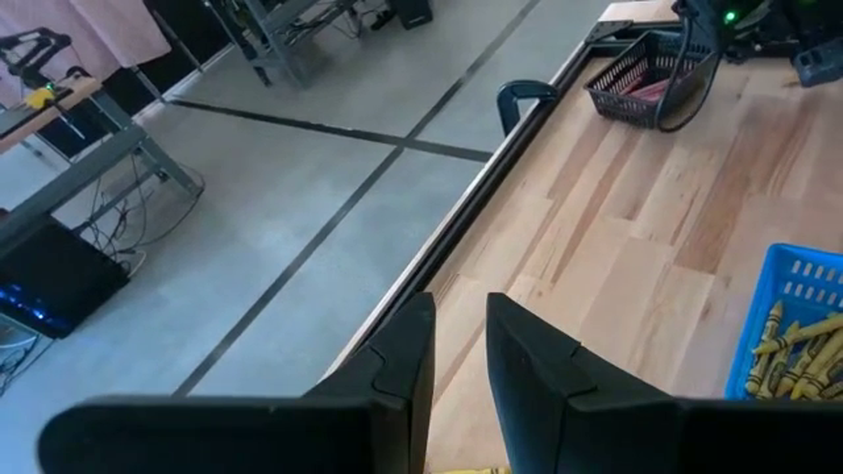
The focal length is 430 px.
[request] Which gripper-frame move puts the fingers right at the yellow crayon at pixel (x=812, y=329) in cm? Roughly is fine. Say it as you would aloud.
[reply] Thirty centimetres to the right; thirteen centimetres down; twenty centimetres forward.
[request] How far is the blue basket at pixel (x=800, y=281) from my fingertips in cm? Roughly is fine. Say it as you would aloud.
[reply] Thirty-nine centimetres.
